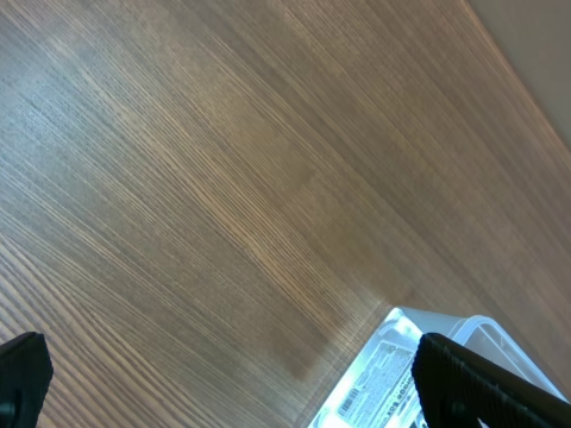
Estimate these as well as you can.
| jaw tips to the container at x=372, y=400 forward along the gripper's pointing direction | 14.5 cm |
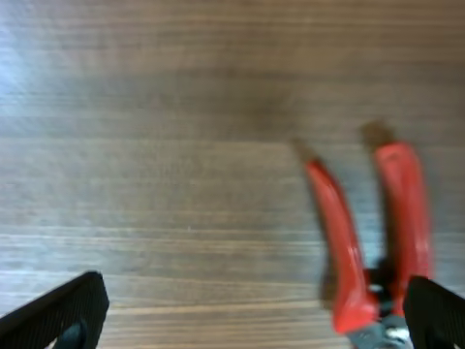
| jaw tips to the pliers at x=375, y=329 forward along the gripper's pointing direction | 4.2 cm |
